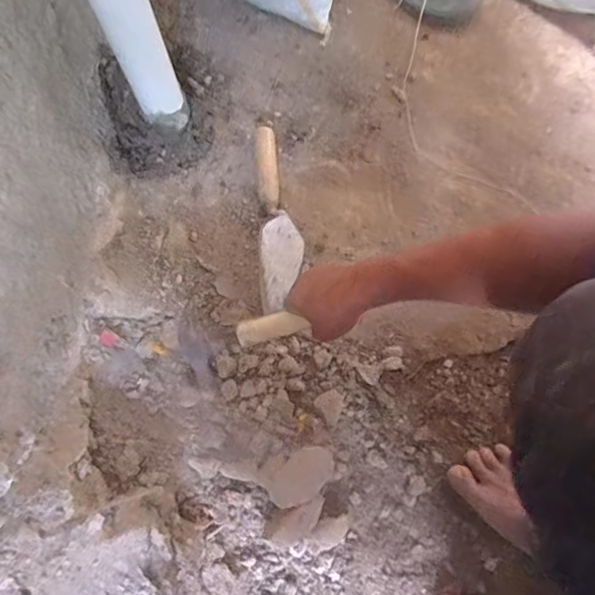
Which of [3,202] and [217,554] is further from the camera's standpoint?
[217,554]

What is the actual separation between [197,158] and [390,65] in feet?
1.131

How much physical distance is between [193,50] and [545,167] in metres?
0.569

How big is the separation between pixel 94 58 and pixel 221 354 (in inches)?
16.19

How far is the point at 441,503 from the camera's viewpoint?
0.597m

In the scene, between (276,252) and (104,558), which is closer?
(104,558)

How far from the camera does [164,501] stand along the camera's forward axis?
0.531m

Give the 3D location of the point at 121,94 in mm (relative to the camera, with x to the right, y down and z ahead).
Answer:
(-246, -284, 653)

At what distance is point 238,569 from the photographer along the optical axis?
1.820ft

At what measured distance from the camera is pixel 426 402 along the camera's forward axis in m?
0.624

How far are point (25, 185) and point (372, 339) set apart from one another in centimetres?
44.9

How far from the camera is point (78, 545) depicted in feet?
1.455

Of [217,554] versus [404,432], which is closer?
[217,554]

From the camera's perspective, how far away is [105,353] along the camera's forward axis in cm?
58.7

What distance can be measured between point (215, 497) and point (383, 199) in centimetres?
46.9

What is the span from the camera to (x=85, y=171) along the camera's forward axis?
1.866ft

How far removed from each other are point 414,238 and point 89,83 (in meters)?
0.472

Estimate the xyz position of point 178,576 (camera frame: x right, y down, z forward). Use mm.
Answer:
(-128, 301, 503)

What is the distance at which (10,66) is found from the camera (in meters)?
0.430

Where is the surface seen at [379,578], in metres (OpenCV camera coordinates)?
(0.101, 0.348, 0.578)

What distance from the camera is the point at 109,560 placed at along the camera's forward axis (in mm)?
451

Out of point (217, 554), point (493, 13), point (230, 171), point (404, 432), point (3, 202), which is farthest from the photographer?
point (493, 13)

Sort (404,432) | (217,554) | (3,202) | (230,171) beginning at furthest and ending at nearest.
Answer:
(230,171), (404,432), (217,554), (3,202)
